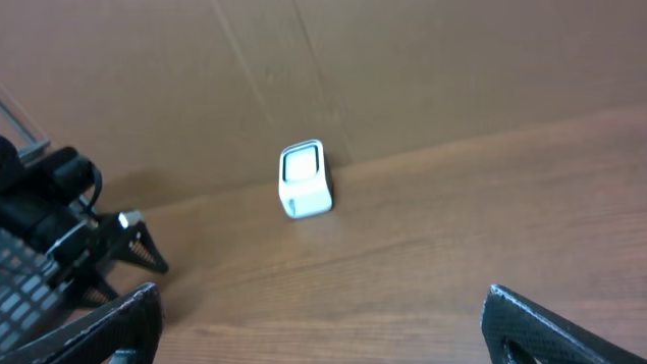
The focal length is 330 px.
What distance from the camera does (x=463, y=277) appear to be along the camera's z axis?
15.24 inches

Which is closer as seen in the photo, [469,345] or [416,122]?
[469,345]

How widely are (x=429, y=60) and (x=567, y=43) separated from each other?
210 millimetres

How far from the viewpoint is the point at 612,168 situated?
1.457 feet

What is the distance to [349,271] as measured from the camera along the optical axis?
1.504 ft

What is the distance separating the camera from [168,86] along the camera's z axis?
0.70m

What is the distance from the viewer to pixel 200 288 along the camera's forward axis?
544 millimetres

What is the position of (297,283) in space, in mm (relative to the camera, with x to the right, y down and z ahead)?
(-38, 147, 475)

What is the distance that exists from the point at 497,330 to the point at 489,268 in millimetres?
337

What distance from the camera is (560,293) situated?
0.33 m

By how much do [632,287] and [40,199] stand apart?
0.67 metres

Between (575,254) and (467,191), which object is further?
(467,191)

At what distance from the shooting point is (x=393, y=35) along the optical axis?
566 millimetres

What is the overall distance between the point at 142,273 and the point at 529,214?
2.215 feet

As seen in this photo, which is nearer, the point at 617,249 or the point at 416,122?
the point at 617,249

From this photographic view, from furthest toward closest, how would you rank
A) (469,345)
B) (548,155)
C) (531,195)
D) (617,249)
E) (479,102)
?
(479,102) → (548,155) → (531,195) → (617,249) → (469,345)

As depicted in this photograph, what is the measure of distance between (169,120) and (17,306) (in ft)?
1.42

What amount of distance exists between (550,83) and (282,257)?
53.8 cm

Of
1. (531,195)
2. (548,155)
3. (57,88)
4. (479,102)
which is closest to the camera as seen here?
(531,195)

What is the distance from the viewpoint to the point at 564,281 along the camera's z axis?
1.117ft

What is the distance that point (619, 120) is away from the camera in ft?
1.71

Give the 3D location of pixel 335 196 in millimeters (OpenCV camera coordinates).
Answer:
(23, 27, 631)

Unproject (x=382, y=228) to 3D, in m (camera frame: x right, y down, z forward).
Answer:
(0.090, 0.072, 0.508)
